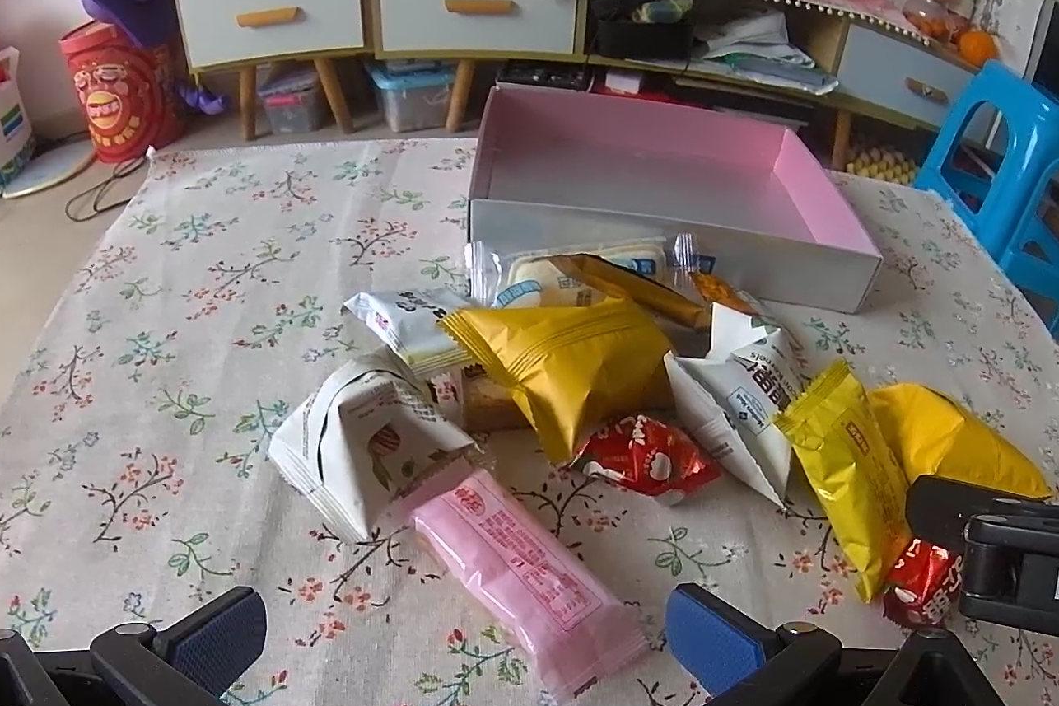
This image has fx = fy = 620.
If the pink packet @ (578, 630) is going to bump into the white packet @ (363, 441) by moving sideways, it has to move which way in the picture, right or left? left
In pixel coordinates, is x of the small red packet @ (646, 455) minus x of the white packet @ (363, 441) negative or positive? positive
